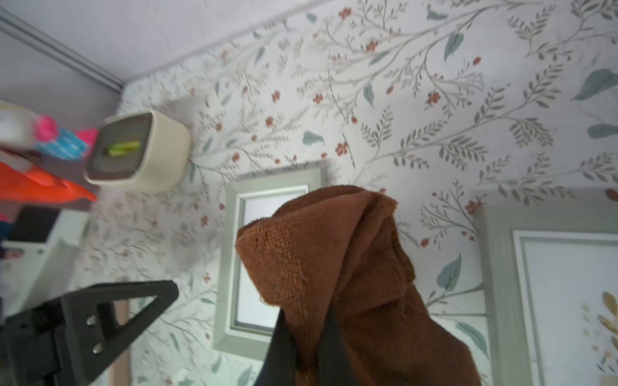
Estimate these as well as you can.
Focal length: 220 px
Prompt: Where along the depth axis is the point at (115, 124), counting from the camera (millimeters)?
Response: Around 396 mm.

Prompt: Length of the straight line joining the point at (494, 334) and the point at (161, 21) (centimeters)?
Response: Estimated: 67.4 cm.

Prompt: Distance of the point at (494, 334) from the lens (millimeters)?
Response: Roughly 166 mm.

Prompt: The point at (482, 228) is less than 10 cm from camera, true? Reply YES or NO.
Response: NO

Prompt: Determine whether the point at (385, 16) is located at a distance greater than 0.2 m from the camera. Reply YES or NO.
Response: YES

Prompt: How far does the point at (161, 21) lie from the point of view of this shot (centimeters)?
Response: 44.2 cm or so.

